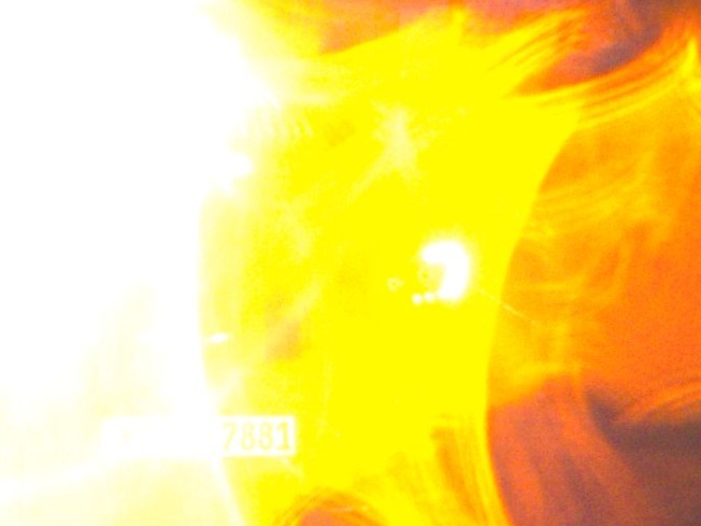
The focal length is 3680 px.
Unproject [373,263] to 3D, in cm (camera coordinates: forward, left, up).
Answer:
(974, -6, 0)

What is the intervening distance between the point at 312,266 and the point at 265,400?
1.24ft

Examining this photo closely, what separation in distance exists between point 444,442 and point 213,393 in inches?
24.5

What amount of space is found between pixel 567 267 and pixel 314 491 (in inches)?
35.3

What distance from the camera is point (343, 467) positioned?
9.65 meters

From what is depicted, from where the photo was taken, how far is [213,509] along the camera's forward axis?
9.64m

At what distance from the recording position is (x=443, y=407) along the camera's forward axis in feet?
31.9

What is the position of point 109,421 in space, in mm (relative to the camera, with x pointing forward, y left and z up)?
(9661, 633, -410)

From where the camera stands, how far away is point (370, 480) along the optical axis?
31.5 feet

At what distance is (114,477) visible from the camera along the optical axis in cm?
962

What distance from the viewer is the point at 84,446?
9.64m

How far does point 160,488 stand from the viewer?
31.6ft

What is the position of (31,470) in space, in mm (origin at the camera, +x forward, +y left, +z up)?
(9674, 837, -542)

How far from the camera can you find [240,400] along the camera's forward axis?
31.6 ft

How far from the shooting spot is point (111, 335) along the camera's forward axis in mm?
9702
